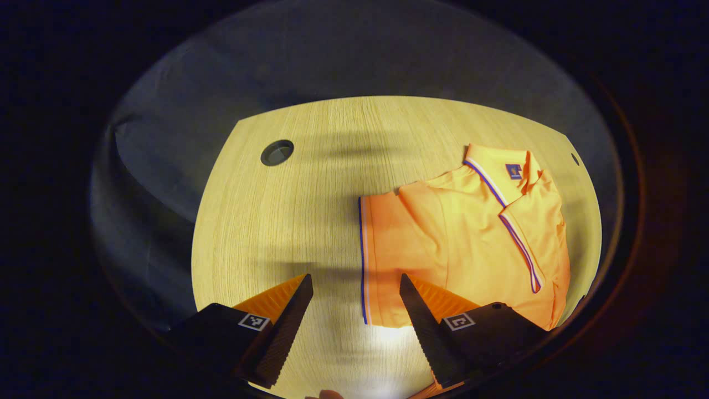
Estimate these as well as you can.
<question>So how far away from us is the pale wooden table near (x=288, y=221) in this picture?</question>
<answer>8.3 inches</answer>
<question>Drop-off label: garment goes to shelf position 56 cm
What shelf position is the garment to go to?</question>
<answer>The garment should go to shelf position 56 cm.</answer>
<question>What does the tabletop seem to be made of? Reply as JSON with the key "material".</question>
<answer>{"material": "wood"}</answer>
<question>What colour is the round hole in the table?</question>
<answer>Black or dark grey</answer>
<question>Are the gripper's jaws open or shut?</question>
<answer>The gripper's jaws are open.</answer>
